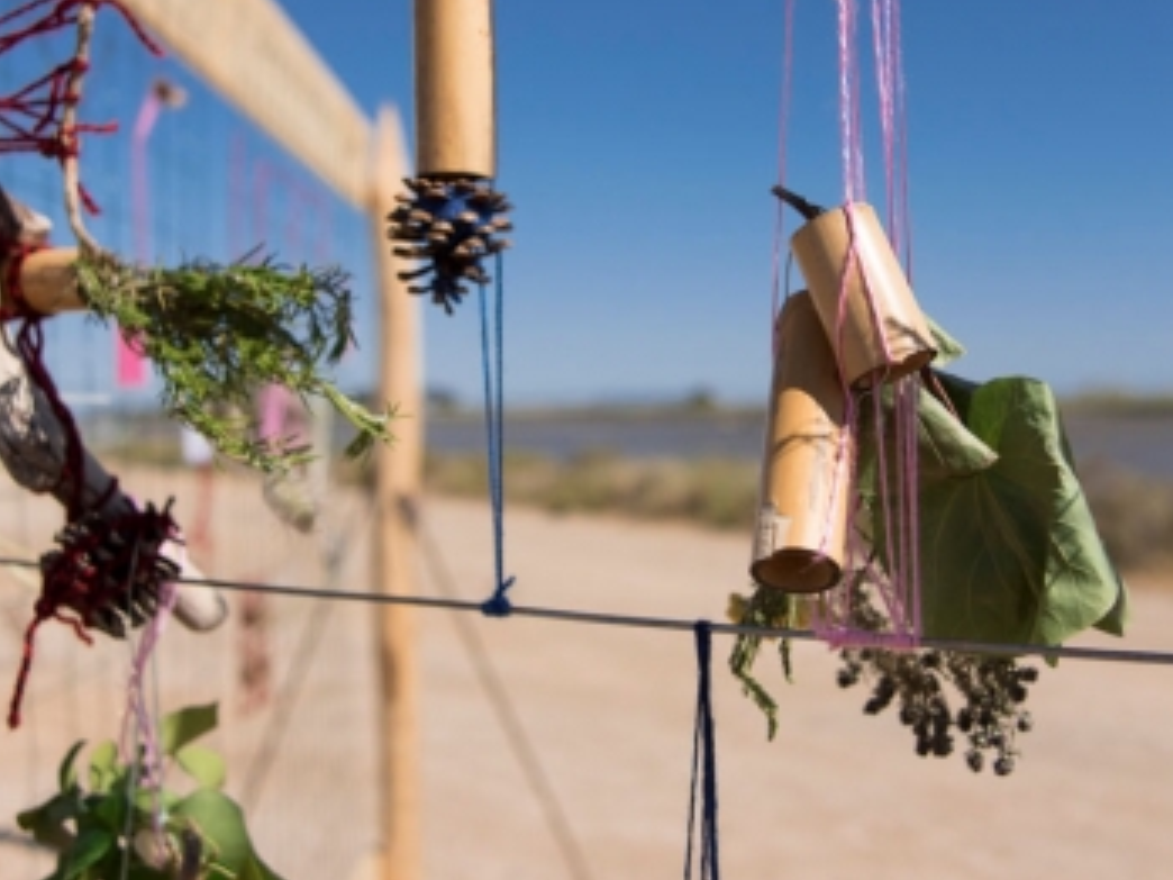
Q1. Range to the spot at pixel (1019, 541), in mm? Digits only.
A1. 524

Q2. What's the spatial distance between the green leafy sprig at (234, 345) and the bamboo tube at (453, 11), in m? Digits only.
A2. 0.133

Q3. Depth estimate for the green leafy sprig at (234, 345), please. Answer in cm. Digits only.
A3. 58.7

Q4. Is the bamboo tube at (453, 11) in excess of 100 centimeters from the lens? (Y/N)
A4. N

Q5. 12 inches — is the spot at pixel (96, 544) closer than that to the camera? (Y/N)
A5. N

